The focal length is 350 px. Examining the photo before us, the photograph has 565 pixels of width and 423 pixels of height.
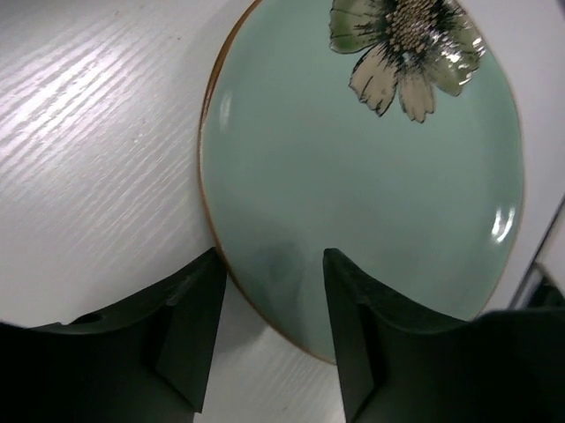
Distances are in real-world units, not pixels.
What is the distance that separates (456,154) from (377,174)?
0.191 ft

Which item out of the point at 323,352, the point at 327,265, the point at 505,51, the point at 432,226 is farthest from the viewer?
the point at 505,51

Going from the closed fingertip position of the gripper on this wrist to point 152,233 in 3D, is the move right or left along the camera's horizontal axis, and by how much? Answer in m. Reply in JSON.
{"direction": "left", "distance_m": 0.046}

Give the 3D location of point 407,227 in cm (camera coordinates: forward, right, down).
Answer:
(18.5, 6.6, 0.6)

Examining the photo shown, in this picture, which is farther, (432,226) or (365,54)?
(432,226)

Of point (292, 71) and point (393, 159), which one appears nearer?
point (292, 71)

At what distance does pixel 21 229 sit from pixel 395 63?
0.594ft

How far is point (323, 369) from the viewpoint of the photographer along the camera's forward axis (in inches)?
6.71

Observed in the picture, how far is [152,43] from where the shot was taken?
0.133 m

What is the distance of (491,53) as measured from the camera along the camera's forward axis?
196mm

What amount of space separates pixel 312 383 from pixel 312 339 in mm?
25

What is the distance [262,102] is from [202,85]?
1.02 inches

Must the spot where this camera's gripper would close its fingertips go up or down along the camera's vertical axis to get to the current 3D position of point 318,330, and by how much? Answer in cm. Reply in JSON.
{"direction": "down", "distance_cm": 3.8}

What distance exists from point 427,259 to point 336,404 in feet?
0.295

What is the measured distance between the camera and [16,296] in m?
0.115

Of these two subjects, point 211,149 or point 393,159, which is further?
point 393,159

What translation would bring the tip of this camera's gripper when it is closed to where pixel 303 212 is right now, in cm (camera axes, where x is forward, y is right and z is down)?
(0.8, 1.4, -1.8)

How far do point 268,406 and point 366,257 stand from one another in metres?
0.084

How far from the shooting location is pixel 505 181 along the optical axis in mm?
206

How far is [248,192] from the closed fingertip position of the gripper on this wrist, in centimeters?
2.9

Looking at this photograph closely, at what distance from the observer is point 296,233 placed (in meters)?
0.155

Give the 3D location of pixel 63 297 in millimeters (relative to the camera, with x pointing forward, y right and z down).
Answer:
(121, -79, 29)

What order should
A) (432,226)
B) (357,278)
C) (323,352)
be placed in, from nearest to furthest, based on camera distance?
(357,278)
(323,352)
(432,226)

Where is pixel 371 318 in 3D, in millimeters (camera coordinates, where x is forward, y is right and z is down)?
(72, 18, 21)

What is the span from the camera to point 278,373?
159 mm

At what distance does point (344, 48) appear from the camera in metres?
0.164

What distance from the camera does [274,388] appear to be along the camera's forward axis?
0.159 m
